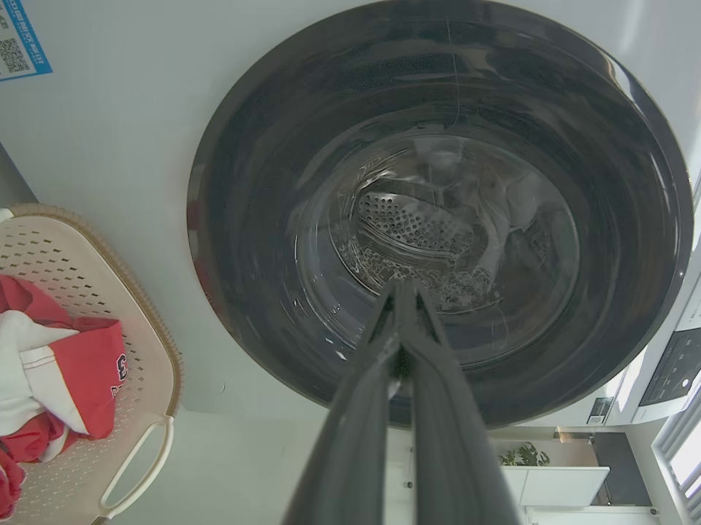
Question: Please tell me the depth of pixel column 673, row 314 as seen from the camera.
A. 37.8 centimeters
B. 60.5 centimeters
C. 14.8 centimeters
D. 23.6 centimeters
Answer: A. 37.8 centimeters

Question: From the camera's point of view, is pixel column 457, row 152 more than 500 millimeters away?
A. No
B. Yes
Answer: A. No

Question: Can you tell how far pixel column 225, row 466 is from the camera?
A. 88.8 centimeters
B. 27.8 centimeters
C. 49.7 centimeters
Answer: A. 88.8 centimeters

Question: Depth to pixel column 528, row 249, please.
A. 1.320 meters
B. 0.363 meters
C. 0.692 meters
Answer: B. 0.363 meters

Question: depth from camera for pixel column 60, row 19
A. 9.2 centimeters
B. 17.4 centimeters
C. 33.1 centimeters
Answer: C. 33.1 centimeters

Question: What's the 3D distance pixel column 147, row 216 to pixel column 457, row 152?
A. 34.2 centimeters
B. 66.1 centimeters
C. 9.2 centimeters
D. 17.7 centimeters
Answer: A. 34.2 centimeters

